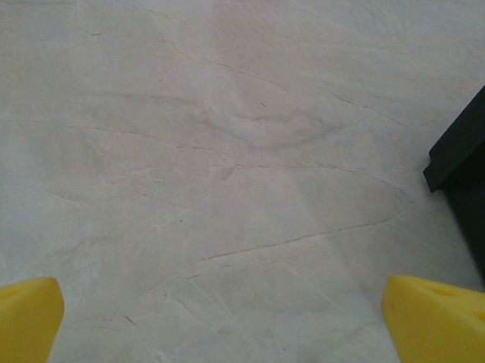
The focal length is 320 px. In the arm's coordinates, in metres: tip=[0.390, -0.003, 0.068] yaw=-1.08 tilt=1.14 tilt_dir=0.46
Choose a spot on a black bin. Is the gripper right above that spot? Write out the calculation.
Black bin: at (463, 152)
Where the gripper would land: (215, 335)
Gap right in the picture ≈ 0.118 m
Gap up in the picture ≈ 0.072 m
Picture right, in the arm's axes = (cos(yaw), sin(yaw)) = (cos(-1.08), sin(-1.08)) = (0.471, -0.882)
Picture up, in the arm's axes = (-sin(yaw), cos(yaw)) = (0.882, 0.471)
Move = gap right × picture right + gap up × picture up = 0.118 × (0.471, -0.882) + 0.072 × (0.882, 0.471) = (0.119, -0.070) m
New position = tip + move = (0.390, -0.003) + (0.119, -0.070) = (0.509, -0.073) m
Distance to move = √(0.119² + (-0.070)²) = 0.138 m
Lined up (within 0.02 m)? 0.138 ≥ 0.02, so no
